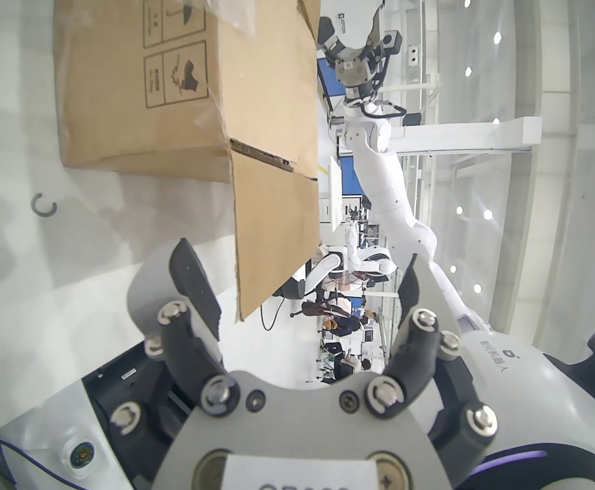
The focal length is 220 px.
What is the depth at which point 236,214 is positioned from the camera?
0.474ft

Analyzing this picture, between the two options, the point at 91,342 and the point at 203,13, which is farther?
the point at 91,342

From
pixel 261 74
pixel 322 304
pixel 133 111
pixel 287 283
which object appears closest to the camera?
pixel 133 111

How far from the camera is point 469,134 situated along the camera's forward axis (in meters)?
4.961

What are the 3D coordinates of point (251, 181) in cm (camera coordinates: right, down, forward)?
(-3.8, -4.7, 16.2)

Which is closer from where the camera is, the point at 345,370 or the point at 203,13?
the point at 203,13

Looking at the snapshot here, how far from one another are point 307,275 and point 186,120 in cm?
215.8

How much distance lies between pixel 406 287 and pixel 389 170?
0.469 metres

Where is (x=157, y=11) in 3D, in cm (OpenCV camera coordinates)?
(-9.1, -14.5, 12.4)

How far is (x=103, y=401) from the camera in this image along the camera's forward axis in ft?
1.746

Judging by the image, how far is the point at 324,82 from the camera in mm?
4282

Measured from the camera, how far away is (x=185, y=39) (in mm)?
124

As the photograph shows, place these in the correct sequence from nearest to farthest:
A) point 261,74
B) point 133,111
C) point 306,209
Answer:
point 133,111, point 261,74, point 306,209

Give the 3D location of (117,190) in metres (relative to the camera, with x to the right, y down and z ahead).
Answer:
(-0.188, -0.055, 0.215)

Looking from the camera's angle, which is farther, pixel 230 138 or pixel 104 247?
pixel 104 247

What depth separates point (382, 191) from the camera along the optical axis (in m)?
0.519

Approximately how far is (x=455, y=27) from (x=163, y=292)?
8.299m

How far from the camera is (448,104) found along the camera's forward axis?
5.493 meters

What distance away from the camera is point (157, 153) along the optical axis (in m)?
0.146

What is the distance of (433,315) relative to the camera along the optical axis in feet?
0.269

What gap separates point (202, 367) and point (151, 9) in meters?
0.206

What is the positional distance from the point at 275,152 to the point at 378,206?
0.390m

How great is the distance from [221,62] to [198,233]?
0.247 m
